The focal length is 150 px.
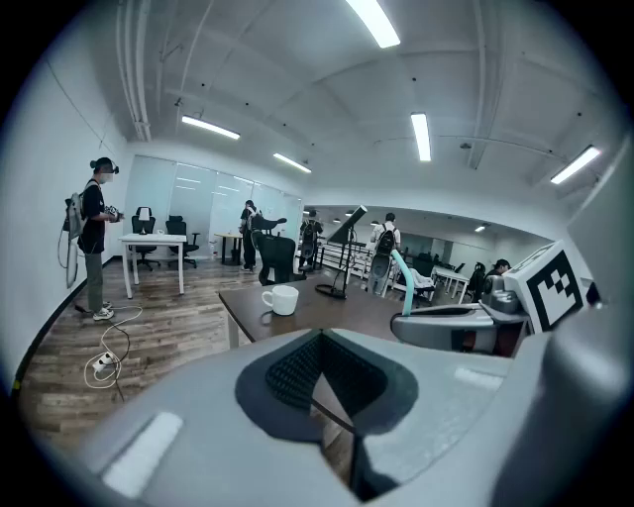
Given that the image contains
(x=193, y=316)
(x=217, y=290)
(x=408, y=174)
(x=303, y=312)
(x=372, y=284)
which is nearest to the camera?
(x=303, y=312)

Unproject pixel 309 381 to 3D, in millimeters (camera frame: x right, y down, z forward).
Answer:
(-6, 83, 82)

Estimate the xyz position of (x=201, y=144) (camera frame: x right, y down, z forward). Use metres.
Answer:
(-3.026, -2.911, 2.750)

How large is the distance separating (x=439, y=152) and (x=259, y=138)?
15.539ft

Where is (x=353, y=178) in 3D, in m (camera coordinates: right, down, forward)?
(1.035, -2.316, 4.129)

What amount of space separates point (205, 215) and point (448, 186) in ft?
19.550

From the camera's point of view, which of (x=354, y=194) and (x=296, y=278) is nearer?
(x=296, y=278)

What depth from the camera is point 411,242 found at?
4.284 meters

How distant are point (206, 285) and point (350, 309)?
2423 mm

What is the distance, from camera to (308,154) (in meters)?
4.527

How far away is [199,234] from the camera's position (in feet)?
10.012

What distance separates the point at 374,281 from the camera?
2.799 meters

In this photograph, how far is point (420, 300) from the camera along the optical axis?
2.956 meters

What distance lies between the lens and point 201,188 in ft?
10.104

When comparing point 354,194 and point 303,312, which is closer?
point 303,312

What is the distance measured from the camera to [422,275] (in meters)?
2.836

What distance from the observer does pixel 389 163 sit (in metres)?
3.369

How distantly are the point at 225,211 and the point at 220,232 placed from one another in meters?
0.595

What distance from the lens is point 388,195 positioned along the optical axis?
141.41 inches

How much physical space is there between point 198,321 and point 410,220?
5.358 meters

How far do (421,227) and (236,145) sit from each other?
236.81 inches

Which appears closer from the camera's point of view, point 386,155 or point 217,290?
point 217,290

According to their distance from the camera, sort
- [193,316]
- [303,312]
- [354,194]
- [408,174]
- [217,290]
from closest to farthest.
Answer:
1. [303,312]
2. [193,316]
3. [217,290]
4. [408,174]
5. [354,194]
